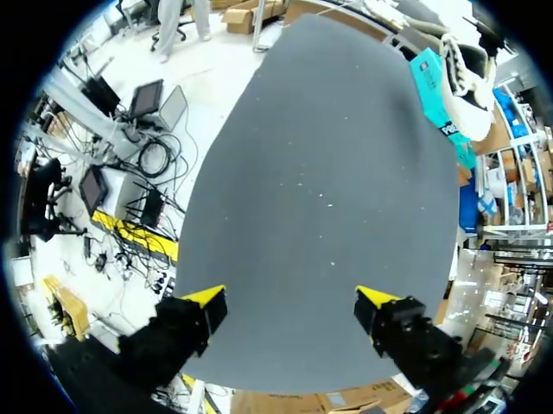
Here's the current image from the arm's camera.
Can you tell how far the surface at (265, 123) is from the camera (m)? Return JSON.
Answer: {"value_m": 0.280}
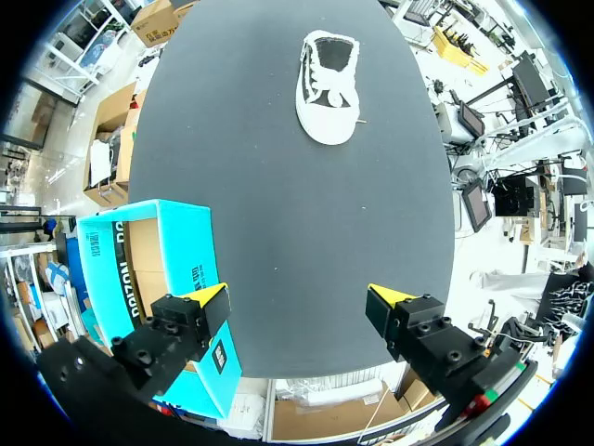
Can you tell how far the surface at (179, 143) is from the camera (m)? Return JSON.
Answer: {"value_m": 0.305}
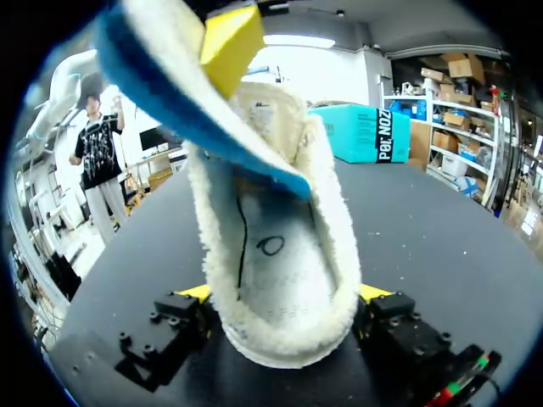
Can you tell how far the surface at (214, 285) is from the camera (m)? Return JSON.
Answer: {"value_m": 0.068}
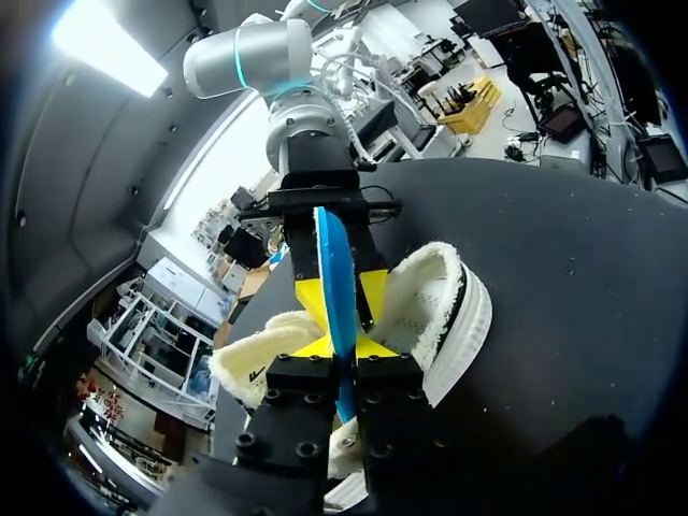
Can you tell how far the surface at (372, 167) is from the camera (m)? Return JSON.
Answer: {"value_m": 0.235}
